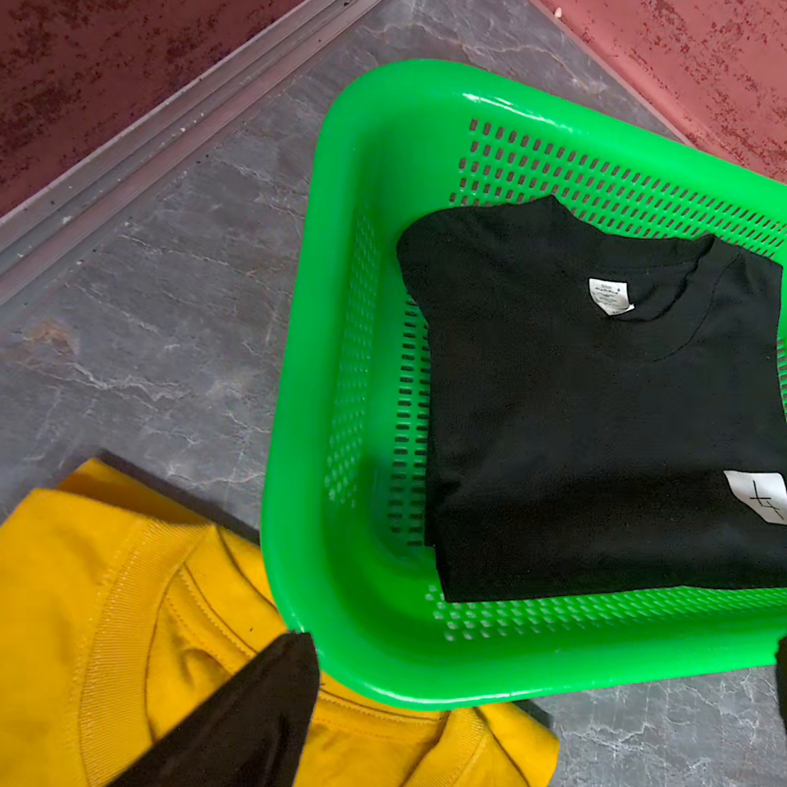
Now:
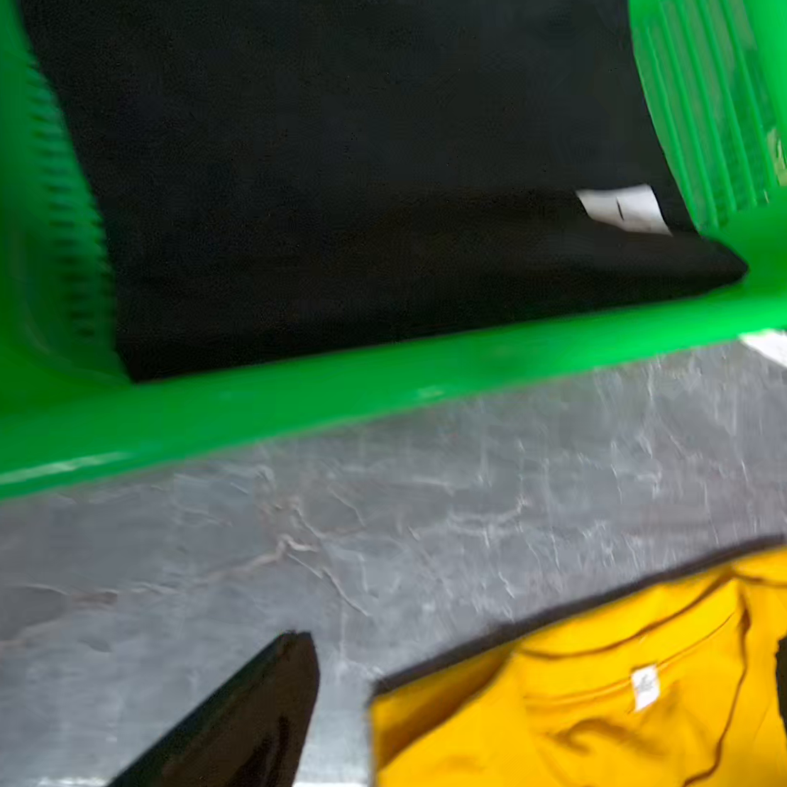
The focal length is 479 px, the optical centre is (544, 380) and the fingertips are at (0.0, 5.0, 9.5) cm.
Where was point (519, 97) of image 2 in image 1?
[691, 392]
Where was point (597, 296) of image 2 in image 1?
[740, 576]
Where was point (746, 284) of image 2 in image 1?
out of view
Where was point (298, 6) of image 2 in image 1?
[562, 321]
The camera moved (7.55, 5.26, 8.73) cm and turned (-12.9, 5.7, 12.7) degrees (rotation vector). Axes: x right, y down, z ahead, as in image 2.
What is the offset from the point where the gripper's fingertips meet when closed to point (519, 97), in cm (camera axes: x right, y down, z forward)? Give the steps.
In image 1: (691, 392)
Lens distortion: small, but non-square pixels can throw off triangulation
Depth ≈ 25.3 cm
Right of the camera ≈ -1.3 cm
Down from the camera ≈ -14.0 cm
From the fingertips = (right, down, depth) - fingertips = (-1.3, -14.0, 25.3) - (0.0, 5.0, 9.5) = (-1.3, -19.0, 15.8) cm
Between the fingers? no
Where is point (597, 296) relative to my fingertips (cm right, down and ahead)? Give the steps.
In image 1: (740, 576)
Lens distortion: small, but non-square pixels can throw off triangulation
Depth ≈ 21.6 cm
Right of the camera ≈ 2.4 cm
Down from the camera ≈ -3.5 cm
From the fingertips = (right, down, depth) - fingertips = (2.4, -3.5, 21.6) - (0.0, 5.0, 9.5) = (2.4, -8.5, 12.1) cm
Between the fingers? no
